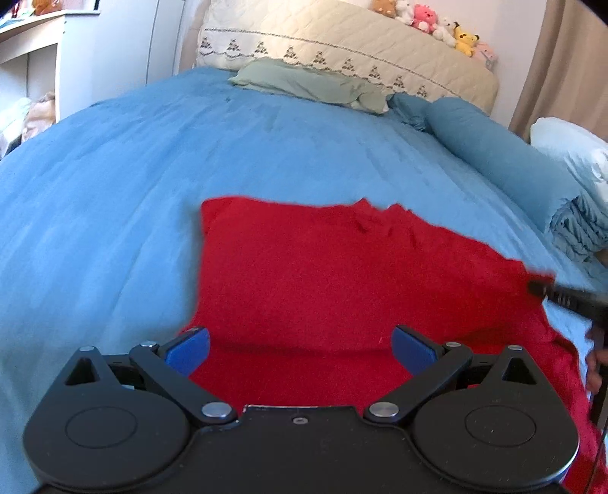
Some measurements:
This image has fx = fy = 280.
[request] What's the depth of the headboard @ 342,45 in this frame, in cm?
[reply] 117.9 centimetres
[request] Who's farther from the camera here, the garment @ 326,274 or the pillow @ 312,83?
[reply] the pillow
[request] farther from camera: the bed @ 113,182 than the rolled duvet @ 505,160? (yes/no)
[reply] no
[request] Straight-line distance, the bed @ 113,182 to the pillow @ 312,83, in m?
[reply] 1.017 metres
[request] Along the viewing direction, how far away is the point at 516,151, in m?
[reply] 0.625 metres
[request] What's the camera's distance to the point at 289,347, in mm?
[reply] 183 millimetres
